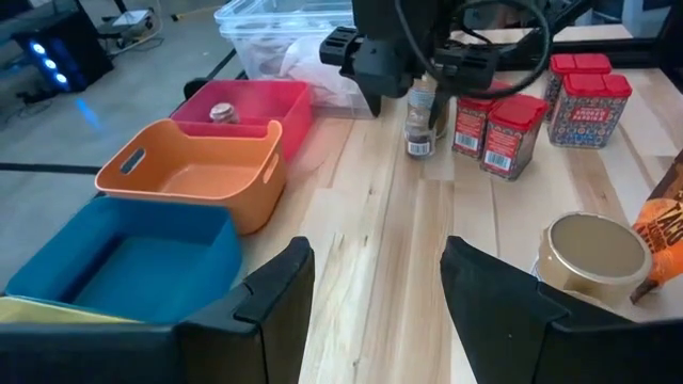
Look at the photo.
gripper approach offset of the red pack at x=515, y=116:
29.4 cm
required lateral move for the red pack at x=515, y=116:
right
